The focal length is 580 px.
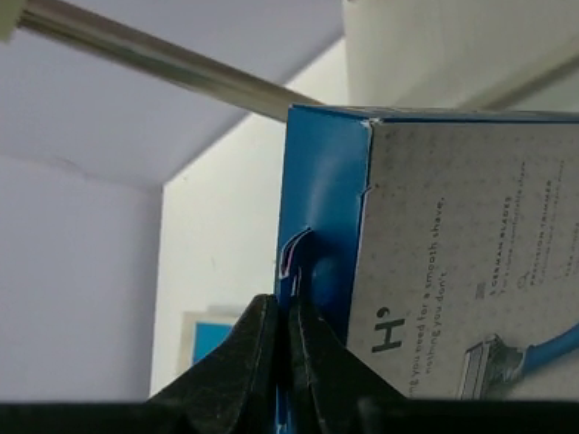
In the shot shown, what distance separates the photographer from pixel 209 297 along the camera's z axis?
0.787 metres

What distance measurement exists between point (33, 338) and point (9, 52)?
41.6 centimetres

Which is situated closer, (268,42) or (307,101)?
(307,101)

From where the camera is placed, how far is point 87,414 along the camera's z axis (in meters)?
0.033

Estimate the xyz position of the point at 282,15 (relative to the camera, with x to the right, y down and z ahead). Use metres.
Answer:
(-0.007, -0.215, 0.623)

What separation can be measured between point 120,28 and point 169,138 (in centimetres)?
52.4

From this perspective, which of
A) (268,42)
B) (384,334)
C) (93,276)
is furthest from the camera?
(93,276)

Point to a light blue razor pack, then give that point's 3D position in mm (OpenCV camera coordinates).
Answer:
(510, 259), at (63, 12, 166)

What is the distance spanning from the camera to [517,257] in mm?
168

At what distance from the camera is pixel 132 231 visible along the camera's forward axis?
1002mm

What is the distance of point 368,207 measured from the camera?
0.131 m

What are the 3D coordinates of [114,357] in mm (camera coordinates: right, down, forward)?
(-277, 224, 914)

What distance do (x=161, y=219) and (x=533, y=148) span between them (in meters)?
0.885

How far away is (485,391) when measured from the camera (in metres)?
0.178

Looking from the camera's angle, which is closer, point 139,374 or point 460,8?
point 460,8

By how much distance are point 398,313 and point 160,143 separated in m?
0.784

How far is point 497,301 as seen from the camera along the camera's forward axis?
0.550 ft

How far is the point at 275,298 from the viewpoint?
0.140 meters
